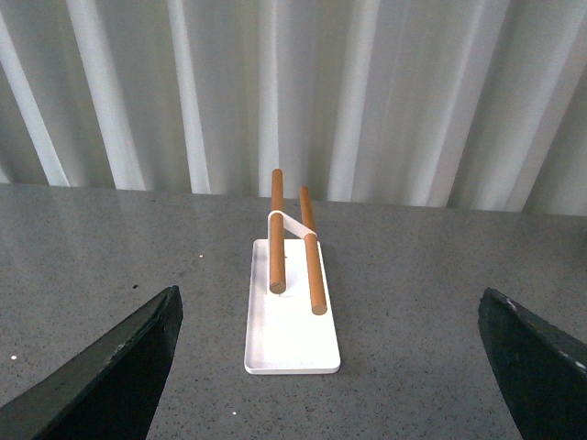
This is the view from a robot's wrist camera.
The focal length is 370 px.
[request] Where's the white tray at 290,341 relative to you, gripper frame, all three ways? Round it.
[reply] 1 centimetre to the left, 26 centimetres down, 23 centimetres forward
